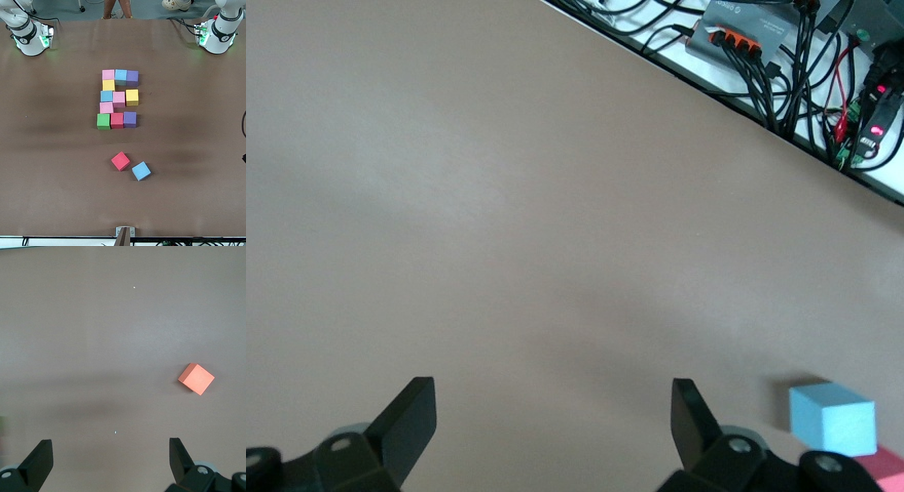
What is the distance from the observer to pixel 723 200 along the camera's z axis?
1.562 ft

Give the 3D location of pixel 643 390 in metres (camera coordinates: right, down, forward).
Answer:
(0.078, 0.167, 0.474)

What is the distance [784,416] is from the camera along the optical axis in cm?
49.3

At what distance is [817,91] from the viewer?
0.483 meters

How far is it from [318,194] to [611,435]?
430 mm

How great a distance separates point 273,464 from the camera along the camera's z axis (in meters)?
0.097

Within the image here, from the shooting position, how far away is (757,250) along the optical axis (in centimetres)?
48.2

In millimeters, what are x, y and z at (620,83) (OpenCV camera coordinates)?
(49, -194, 459)

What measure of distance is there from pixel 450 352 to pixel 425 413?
32.6 centimetres

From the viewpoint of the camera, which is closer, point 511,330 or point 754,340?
point 511,330

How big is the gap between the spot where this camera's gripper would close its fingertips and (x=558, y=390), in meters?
0.317

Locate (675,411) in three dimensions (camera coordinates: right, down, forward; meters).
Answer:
(0.035, 0.059, 0.144)

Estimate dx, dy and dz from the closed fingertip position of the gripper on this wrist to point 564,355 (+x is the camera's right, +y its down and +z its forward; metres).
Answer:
(-0.006, 0.060, 0.299)

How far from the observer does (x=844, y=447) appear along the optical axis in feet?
1.430

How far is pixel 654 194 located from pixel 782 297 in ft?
0.669

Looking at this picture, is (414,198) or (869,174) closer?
(414,198)

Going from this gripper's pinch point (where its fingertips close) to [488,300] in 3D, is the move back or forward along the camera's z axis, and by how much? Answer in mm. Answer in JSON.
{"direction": "forward", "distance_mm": 288}

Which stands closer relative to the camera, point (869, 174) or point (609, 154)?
point (609, 154)

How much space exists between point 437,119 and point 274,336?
29.7 centimetres

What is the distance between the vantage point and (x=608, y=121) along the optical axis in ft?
1.507

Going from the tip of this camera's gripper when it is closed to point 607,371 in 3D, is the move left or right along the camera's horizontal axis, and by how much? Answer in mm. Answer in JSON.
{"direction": "right", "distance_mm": 45}

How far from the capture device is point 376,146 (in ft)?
1.425

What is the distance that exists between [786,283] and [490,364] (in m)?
0.368

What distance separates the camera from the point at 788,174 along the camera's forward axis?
0.483 meters

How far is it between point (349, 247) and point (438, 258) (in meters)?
0.097
